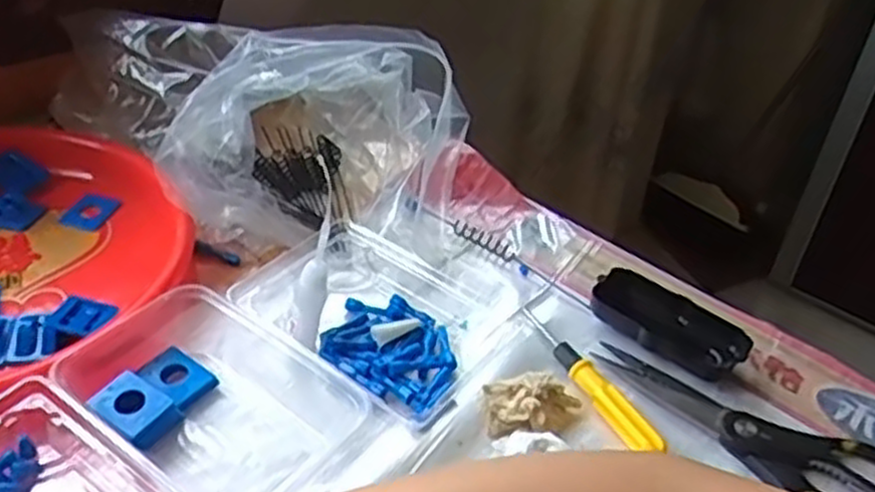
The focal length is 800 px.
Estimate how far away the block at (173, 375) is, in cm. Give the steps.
Edge pixels: (155, 358), (201, 397)
Real span parallel to the image plane ≈ 3.8 cm
Apparent span = √((201 − 155)² + (397 − 358)²) = 60 px
Depth = focal length × real span ÷ apparent span = 800 × 3.8 ÷ 60 = 50.7 cm
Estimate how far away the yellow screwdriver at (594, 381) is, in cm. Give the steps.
Edge pixels: (524, 308), (652, 451)
Real span parallel to the image plane ≈ 12.7 cm
Apparent span = √((652 − 524)² + (451 − 308)²) = 192 px
Depth = focal length × real span ÷ apparent span = 800 × 12.7 ÷ 192 = 52.9 cm
